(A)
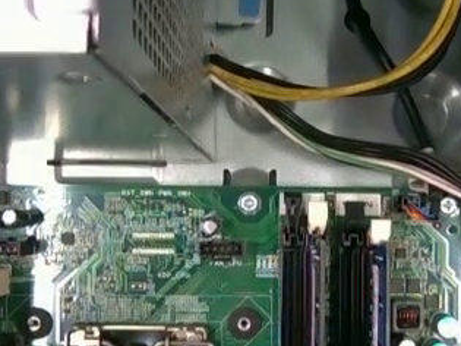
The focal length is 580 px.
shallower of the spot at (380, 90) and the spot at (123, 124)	the spot at (123, 124)
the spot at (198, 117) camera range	173 mm
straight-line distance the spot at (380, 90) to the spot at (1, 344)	158 mm
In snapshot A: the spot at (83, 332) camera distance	207 mm
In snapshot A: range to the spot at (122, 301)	211 mm
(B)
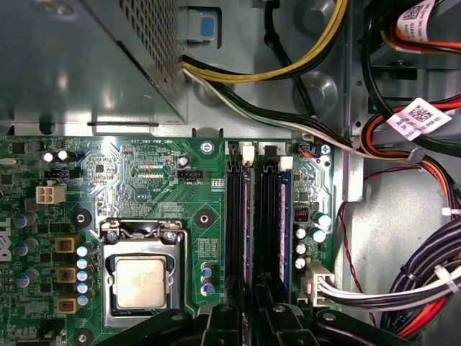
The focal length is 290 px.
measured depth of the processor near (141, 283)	170 mm
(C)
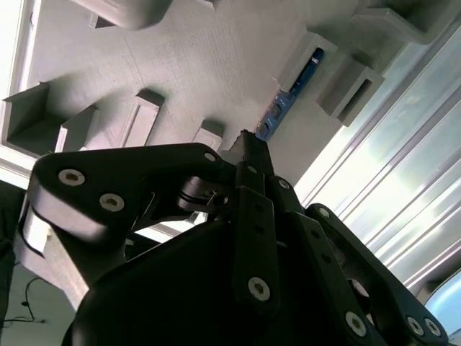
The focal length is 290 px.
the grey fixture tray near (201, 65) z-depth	186 mm
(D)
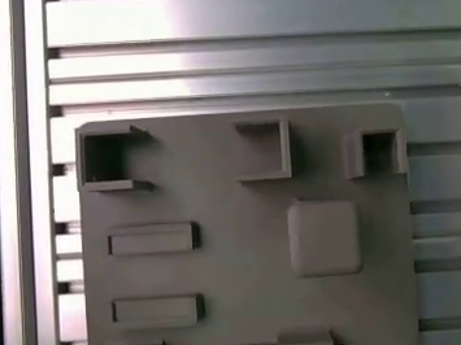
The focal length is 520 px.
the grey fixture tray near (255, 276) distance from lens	339 mm
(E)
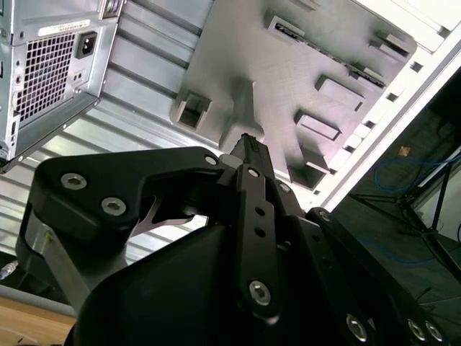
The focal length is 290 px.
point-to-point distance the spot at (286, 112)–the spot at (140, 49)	187 mm
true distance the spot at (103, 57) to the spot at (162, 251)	315 mm
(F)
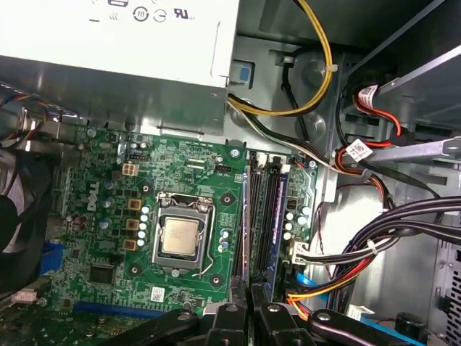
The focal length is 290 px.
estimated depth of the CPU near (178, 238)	256 mm
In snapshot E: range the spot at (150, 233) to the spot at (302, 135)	293 mm
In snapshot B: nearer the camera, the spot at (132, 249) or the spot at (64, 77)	the spot at (64, 77)
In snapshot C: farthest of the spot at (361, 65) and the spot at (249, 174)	the spot at (361, 65)
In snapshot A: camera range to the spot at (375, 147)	207 mm
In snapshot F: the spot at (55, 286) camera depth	257 mm
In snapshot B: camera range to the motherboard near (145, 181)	174 mm
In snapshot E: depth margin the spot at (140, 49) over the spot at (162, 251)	252 mm
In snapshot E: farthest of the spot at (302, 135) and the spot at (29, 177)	the spot at (29, 177)
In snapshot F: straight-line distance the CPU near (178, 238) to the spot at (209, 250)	31 mm
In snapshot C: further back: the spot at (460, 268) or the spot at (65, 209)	the spot at (460, 268)
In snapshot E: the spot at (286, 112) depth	350 mm
